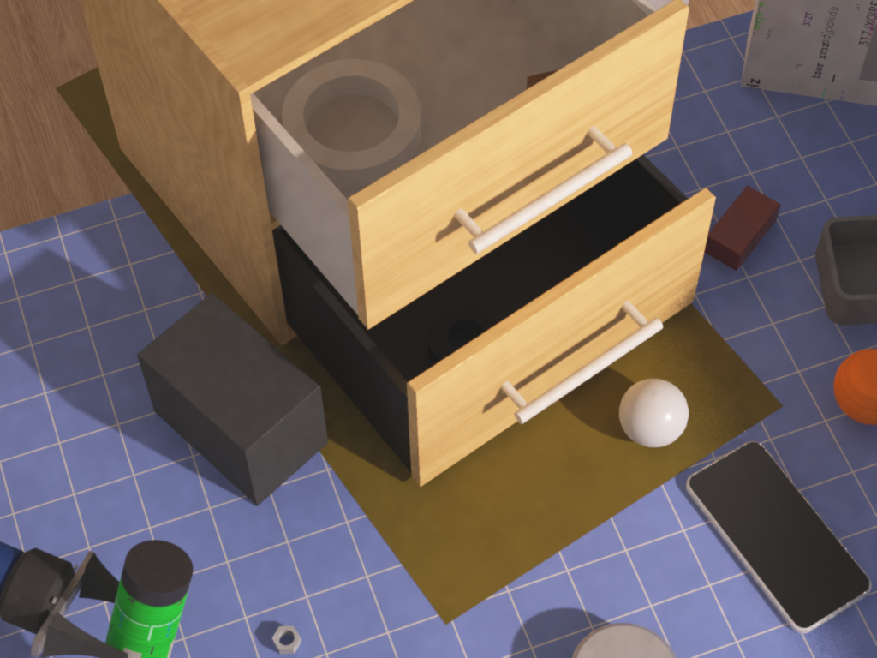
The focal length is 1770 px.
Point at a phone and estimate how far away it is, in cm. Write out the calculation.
Position in the image: (778, 536)
Opposite edges: (719, 458), (838, 612)
Span in pixels = √((838 − 719)² + (612 − 458)²) = 195 px
Actual span ≈ 15.7 cm
Distance = focal length × actual span ÷ span in pixels = 1770 × 15.7 ÷ 195 = 142.5 cm
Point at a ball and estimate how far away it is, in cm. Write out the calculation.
Position in the image: (653, 413)
Opposite edges: (619, 412), (688, 412)
Span in pixels = 688 − 619 = 69 px
Actual span ≈ 5.5 cm
Distance = focal length × actual span ÷ span in pixels = 1770 × 5.5 ÷ 69 = 141.1 cm
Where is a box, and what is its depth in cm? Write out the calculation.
Position in the image: (235, 397)
Opposite edges: (164, 331), (305, 462)
Span in pixels = √((305 − 164)² + (462 − 331)²) = 192 px
Actual span ≈ 15.9 cm
Distance = focal length × actual span ÷ span in pixels = 1770 × 15.9 ÷ 192 = 146.6 cm
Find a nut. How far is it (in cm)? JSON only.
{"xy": [286, 631], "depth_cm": 139.2}
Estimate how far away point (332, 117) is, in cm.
143.2
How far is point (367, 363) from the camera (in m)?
1.39
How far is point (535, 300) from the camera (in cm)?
135.6
